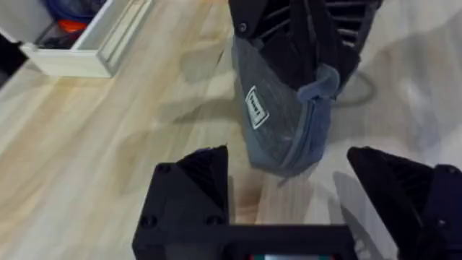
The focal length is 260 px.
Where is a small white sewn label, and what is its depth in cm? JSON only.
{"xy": [258, 115], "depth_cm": 22.6}
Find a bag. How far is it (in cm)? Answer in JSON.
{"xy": [300, 36], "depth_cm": 15.6}
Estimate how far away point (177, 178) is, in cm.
14.6
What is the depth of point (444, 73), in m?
0.295
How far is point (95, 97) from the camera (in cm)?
35.1
